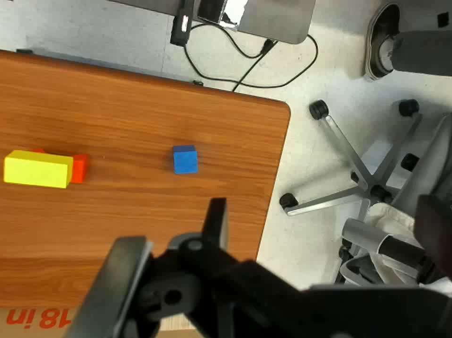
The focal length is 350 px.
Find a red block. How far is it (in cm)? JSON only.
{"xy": [79, 169], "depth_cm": 41.7}
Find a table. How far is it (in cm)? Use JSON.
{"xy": [127, 212], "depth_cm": 47.9}
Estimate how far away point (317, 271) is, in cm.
147.9
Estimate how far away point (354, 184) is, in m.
1.387
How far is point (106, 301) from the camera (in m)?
0.088
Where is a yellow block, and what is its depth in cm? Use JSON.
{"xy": [37, 170], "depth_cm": 37.1}
